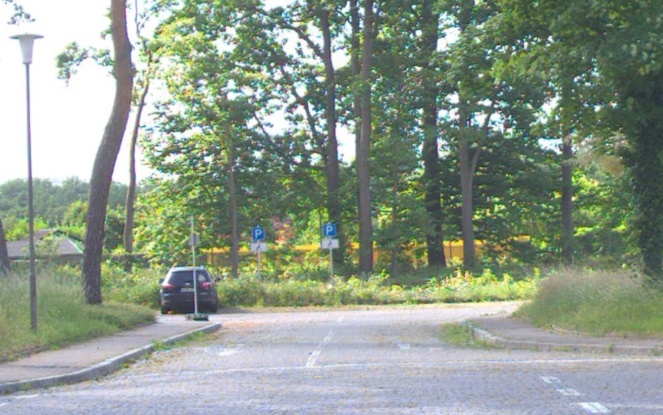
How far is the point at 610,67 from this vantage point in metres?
44.8

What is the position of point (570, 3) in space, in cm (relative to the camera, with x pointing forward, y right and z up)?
(4562, 436, 369)

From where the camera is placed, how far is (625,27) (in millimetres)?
45008

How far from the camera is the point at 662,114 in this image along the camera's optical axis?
147 feet

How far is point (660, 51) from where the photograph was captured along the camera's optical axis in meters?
41.8

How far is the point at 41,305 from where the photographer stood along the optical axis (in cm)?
4602

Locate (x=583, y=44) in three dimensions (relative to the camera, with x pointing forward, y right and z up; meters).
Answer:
(46.58, 4.69, 3.02)

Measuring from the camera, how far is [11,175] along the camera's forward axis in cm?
6761

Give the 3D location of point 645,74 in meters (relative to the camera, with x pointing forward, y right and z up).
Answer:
(45.05, 5.66, 2.37)

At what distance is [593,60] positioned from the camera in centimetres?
4363

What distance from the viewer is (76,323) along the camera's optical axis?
151ft

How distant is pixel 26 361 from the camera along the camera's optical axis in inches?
1485
